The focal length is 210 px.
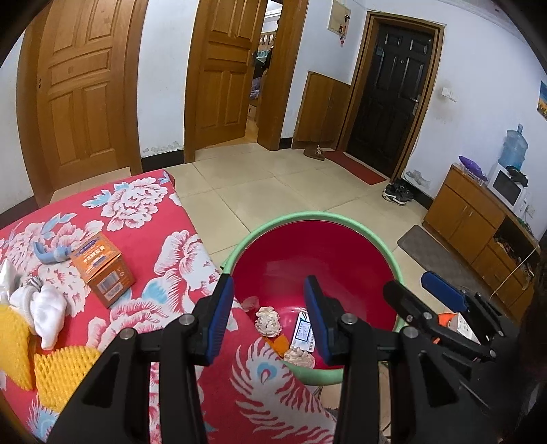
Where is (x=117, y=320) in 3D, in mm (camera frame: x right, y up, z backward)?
(-138, -85, -136)

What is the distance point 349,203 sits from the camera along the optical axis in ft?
4.803

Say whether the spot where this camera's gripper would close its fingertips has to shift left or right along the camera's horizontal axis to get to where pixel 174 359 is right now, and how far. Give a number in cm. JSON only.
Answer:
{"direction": "left", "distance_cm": 3.2}

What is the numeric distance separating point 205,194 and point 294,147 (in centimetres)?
127.6

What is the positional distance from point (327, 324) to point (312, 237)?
0.262 meters

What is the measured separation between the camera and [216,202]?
1217 mm

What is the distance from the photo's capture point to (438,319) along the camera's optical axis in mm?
89

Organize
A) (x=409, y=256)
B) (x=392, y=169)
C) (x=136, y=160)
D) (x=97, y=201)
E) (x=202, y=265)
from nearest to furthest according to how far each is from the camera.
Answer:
(x=202, y=265) < (x=97, y=201) < (x=409, y=256) < (x=136, y=160) < (x=392, y=169)

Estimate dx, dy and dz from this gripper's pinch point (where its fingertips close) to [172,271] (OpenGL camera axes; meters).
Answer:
(-0.099, -0.011, -0.062)

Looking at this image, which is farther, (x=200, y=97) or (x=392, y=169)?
(x=392, y=169)

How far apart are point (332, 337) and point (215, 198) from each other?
1.243 meters

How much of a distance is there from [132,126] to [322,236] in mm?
1453

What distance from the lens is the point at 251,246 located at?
293 mm

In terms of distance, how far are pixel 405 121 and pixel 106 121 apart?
9.060 feet

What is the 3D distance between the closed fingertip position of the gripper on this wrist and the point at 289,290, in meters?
0.300

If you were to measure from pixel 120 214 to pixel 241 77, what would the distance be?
2051 millimetres

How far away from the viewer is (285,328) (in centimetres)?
41.3

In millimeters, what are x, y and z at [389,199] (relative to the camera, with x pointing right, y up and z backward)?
(1042, 233, -1625)

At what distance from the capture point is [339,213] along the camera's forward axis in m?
1.338

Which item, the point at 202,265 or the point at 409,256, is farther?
the point at 409,256

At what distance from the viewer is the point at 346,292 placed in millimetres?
355

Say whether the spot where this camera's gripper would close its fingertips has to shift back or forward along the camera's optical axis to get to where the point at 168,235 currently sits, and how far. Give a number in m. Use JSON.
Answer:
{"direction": "forward", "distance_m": 0.097}

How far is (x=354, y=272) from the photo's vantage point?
329mm

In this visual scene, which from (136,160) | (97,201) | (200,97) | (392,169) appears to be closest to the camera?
(97,201)

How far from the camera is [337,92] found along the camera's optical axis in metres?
1.889

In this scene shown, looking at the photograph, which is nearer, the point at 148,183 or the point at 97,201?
the point at 97,201

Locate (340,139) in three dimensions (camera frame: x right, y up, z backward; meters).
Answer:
(0.862, 1.075, -2.363)
